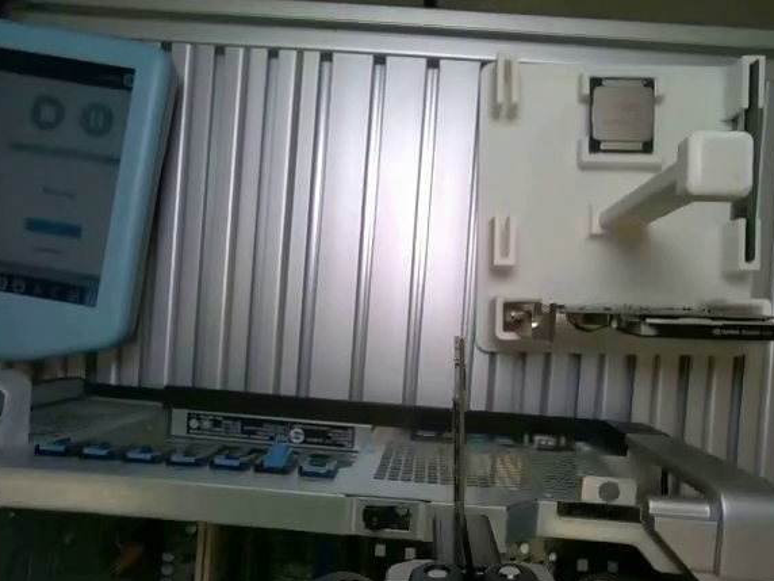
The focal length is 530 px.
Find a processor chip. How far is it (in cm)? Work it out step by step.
Pixel: (620, 102)
Opposite edges: (621, 79), (621, 152)
Apparent span = 152 - 79 = 73 px
Real span ≈ 5.2 cm
Distance from the camera = focal length × real span / apparent span = 530 × 5.2 / 73 = 37.8 cm
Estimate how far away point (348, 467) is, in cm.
26.5
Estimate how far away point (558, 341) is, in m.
0.377
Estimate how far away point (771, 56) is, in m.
0.386
